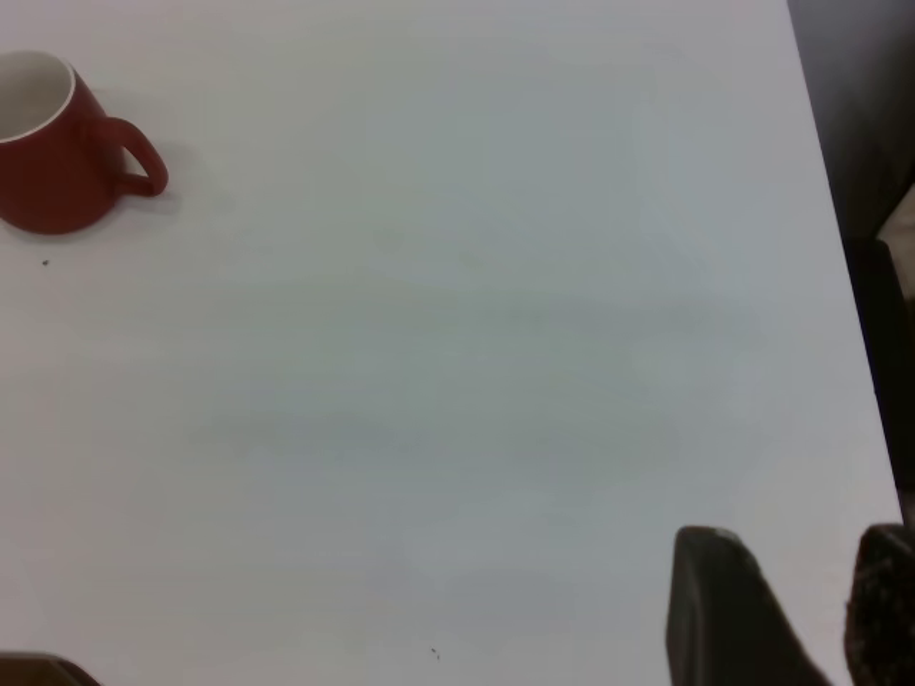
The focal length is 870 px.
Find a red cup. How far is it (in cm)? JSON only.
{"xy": [65, 177], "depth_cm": 53.3}
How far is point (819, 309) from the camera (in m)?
0.541
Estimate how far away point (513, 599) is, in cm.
45.9
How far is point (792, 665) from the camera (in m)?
0.087
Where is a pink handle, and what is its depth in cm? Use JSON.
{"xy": [109, 129], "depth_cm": 53.1}
